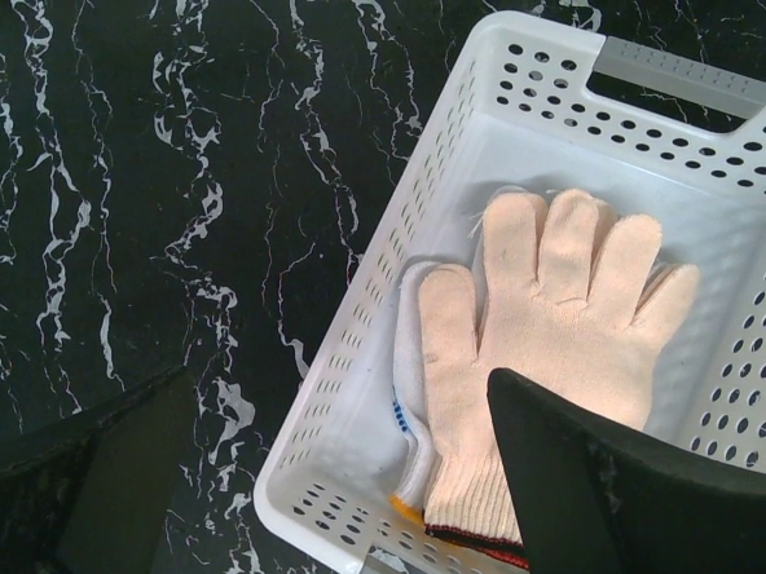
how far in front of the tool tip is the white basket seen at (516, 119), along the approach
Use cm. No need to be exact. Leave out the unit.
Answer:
23
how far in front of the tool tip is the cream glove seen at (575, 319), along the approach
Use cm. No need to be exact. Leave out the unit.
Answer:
10
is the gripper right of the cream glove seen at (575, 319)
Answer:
No.
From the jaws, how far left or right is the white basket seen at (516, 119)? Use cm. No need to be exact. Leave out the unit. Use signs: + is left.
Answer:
-11
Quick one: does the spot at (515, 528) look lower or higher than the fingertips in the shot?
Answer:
Lower.
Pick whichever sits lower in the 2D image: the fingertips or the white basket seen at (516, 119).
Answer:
The fingertips.
